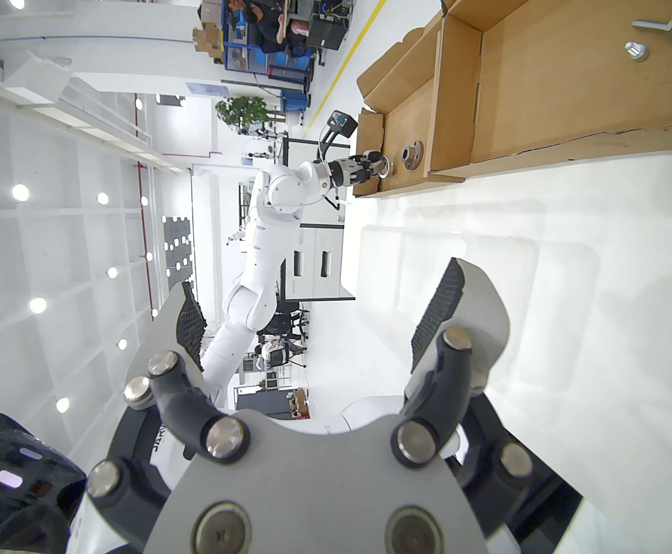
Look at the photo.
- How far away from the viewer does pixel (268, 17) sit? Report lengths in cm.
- Its depth is about 312.9 cm.
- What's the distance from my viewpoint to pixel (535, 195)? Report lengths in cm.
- The depth is 27.0 cm.
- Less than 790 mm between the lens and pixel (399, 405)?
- yes
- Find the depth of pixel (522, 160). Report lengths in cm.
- Somewhere near 24.4 cm.
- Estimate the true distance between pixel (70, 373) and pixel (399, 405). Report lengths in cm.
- 538.2 cm or so.
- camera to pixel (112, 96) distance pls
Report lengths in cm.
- Around 432.6 cm.
